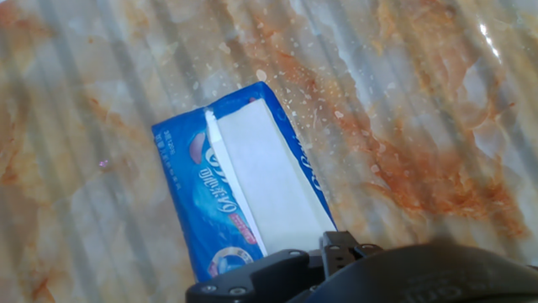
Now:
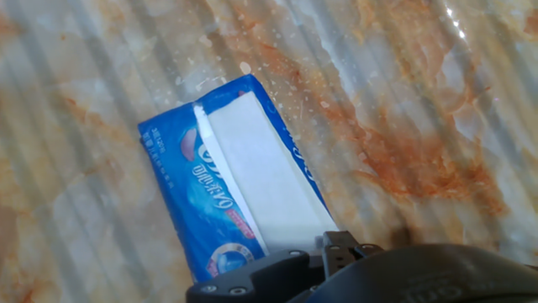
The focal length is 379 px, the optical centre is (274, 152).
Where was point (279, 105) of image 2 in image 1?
[292, 113]
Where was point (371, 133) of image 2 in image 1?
[386, 145]
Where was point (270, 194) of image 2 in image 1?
[274, 200]
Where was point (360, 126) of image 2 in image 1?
[374, 138]
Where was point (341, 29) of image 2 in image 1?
[360, 39]
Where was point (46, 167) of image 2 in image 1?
[68, 163]
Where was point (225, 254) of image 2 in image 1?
[226, 258]
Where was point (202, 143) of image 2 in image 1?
[209, 147]
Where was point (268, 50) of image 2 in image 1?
[285, 58]
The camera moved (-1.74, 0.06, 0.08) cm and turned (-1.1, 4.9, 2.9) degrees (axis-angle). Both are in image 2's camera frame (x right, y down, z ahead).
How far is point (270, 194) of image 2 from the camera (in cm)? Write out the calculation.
Same point in image 1: (274, 200)
Lens distortion: small
Without the rotation = (274, 200) rotated by (1.1, -4.9, -2.9) degrees = (244, 194)
Shift in x = 244 − 270 = -26 px
Pixels from centre = 244 − 274 = -30 px
Depth = (focal length × move right − pixels from centre × move ahead) ÷ shift = (379 × (-1.74) − (-30) × 0.08) ÷ (-26) = (-659.46 − (-2.4)) ÷ (-26) = -657.06 ÷ (-26) = 25.3 cm
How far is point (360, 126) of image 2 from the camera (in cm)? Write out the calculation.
Same point in image 1: (374, 138)
Lens distortion: small
Without the rotation = (374, 138) rotated by (1.1, -4.9, -2.9) degrees = (339, 127)
Shift in x = 339 − 360 = -21 px
Pixels from centre = 339 − 274 = 65 px
Depth = (focal length × move right − pixels from centre × move ahead) ÷ shift = (379 × (-1.74) − 65 × 0.08) ÷ (-21) = (-659.46 − 5.2) ÷ (-21) = -664.66 ÷ (-21) = 31.7 cm
